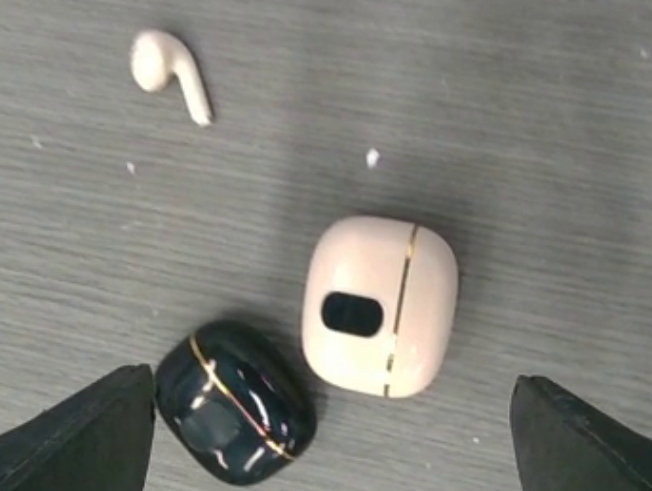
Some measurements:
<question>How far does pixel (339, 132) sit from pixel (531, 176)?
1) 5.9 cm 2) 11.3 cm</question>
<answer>1)</answer>
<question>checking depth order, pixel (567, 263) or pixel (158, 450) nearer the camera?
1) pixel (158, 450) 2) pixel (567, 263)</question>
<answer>2)</answer>
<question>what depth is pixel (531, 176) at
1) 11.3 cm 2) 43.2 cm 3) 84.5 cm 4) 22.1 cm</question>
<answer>4)</answer>
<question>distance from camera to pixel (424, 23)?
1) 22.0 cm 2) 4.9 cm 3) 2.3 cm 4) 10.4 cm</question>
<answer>1)</answer>
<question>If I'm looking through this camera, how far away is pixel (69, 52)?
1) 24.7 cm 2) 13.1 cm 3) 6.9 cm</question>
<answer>1)</answer>
